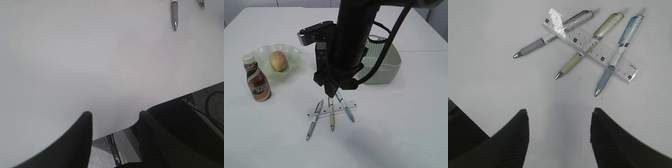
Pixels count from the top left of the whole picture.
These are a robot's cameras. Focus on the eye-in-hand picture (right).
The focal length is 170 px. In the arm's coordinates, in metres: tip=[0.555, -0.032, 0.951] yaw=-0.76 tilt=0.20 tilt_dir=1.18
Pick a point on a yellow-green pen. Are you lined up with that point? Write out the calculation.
Yellow-green pen: at (571, 62)
Where the gripper would land: (564, 70)
Error right in the image ≈ 0.011 m
Error up in the image ≈ 0.012 m
Image right, in the arm's axes = (cos(yaw), sin(yaw)) = (cos(-0.76), sin(-0.76)) = (0.725, -0.689)
Image up, in the arm's axes = (-sin(yaw), cos(yaw)) = (0.689, 0.725)
Move = error right · image right + error up · image up = 0.011 · (0.725, -0.689) + 0.012 · (0.689, 0.725) = (0.016, 0.001) m
New position = tip + move = (0.555, -0.032) + (0.016, 0.001) = (0.571, -0.031) m
Length of the move = √(0.016² + 0.001²) = 0.016 m
Lined up (within 0.02 m)? 0.016 < 0.02, so yes
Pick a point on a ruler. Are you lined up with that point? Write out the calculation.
Ruler: at (601, 55)
Where the gripper would land: (564, 70)
Error right in the image ≈ 0.056 m
Error up in the image ≈ 0.023 m
Image right, in the arm's axes = (cos(yaw), sin(yaw)) = (cos(-0.76), sin(-0.76)) = (0.725, -0.689)
Image up, in the arm's axes = (-sin(yaw), cos(yaw)) = (0.689, 0.725)
Move = error right · image right + error up · image up = 0.056 · (0.725, -0.689) + 0.023 · (0.689, 0.725) = (0.056, -0.022) m
New position = tip + move = (0.555, -0.032) + (0.056, -0.022) = (0.611, -0.054) m
Length of the move = √(0.056² + (-0.022)²) = 0.060 m
Lined up (within 0.02 m)? 0.060 ≥ 0.02, so no
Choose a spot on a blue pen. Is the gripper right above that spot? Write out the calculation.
Blue pen: at (606, 75)
Where the gripper would land: (564, 70)
Error right in the image ≈ 0.066 m
Error up in the image ≈ -0.008 m
Image right, in the arm's axes = (cos(yaw), sin(yaw)) = (cos(-0.76), sin(-0.76)) = (0.725, -0.689)
Image up, in the arm's axes = (-sin(yaw), cos(yaw)) = (0.689, 0.725)
Move = error right · image right + error up · image up = 0.066 · (0.725, -0.689) + (-0.008) · (0.689, 0.725) = (0.042, -0.051) m
New position = tip + move = (0.555, -0.032) + (0.042, -0.051) = (0.597, -0.083) m
Length of the move = √(0.042² + (-0.051)²) = 0.066 m
Lined up (within 0.02 m)? 0.066 ≥ 0.02, so no
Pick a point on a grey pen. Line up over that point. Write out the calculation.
Grey pen: at (539, 43)
Where the gripper would land: (564, 70)
Error right in the image ≈ -0.039 m
Error up in the image ≈ 0.041 m
Image right, in the arm's axes = (cos(yaw), sin(yaw)) = (cos(-0.76), sin(-0.76)) = (0.725, -0.689)
Image up, in the arm's axes = (-sin(yaw), cos(yaw)) = (0.689, 0.725)
Move = error right · image right + error up · image up = -0.039 · (0.725, -0.689) + 0.041 · (0.689, 0.725) = (0.000, 0.057) m
New position = tip + move = (0.555, -0.032) + (0.000, 0.057) = (0.555, 0.025) m
Length of the move = √(0.000² + 0.057²) = 0.057 m
Already lined up (within 0.02 m)? 0.057 ≥ 0.02, so no
